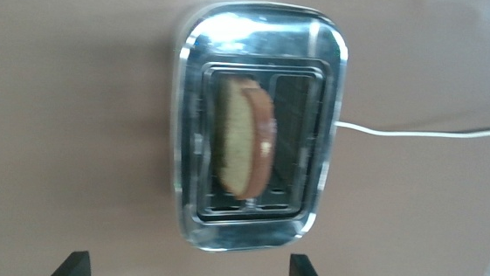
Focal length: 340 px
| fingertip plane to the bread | 5 in |
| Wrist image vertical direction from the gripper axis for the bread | Up |
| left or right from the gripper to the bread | Right |
